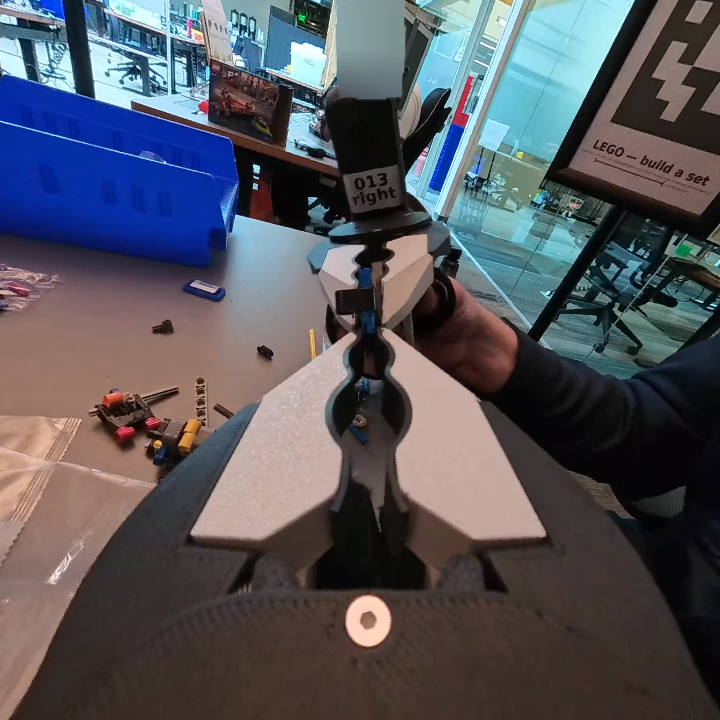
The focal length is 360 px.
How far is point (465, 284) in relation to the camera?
2829 millimetres

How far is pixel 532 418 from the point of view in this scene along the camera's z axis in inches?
13.45

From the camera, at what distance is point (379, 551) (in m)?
0.209

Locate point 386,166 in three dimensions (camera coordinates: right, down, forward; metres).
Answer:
(0.019, -0.134, 0.255)

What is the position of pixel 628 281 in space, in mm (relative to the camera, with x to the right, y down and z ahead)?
(2065, -599, 2729)

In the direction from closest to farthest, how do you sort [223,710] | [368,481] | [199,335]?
[223,710], [368,481], [199,335]

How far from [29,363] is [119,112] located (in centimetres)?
39.5

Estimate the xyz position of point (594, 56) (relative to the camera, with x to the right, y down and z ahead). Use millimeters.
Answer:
(1681, -2167, 2599)

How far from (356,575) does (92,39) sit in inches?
260.13

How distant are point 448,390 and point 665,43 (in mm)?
674

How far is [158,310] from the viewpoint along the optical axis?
336 mm

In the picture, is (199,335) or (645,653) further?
(199,335)

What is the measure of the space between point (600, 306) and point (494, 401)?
2.958 m

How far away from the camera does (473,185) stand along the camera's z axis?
159.30 inches

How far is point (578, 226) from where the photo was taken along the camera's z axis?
4093 millimetres

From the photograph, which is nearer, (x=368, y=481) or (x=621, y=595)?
(x=621, y=595)

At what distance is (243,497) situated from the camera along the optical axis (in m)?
0.070

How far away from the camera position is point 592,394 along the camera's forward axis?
1.112 ft

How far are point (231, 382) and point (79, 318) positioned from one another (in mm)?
135

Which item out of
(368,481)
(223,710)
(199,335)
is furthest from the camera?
(199,335)

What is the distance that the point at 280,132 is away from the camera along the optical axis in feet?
4.637

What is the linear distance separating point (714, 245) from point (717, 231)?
0.729 ft

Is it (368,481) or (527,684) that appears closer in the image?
(527,684)
